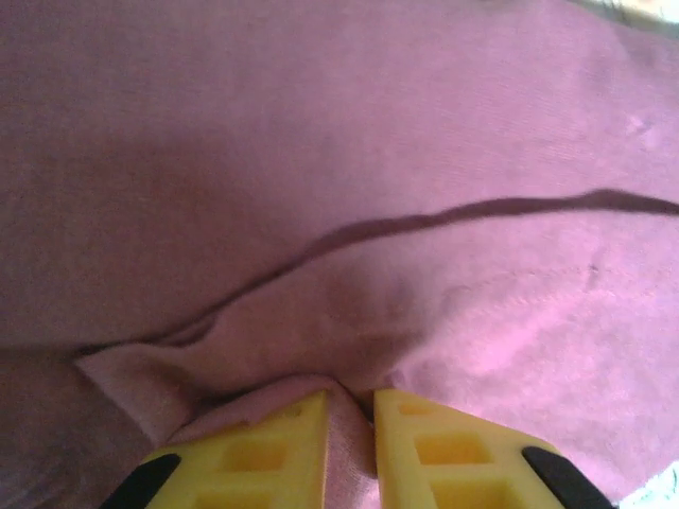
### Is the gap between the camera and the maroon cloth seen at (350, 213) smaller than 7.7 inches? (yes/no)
yes

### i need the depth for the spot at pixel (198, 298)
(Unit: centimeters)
Its depth is about 7.8 centimeters.

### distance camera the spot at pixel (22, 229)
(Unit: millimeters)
Looks like 66 millimeters.

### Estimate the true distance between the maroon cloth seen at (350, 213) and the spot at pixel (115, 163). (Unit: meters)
Close to 0.043 meters.

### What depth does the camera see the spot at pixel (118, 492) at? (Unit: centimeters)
It's roughly 5.6 centimeters from the lens.

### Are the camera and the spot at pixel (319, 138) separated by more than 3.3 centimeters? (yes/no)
yes

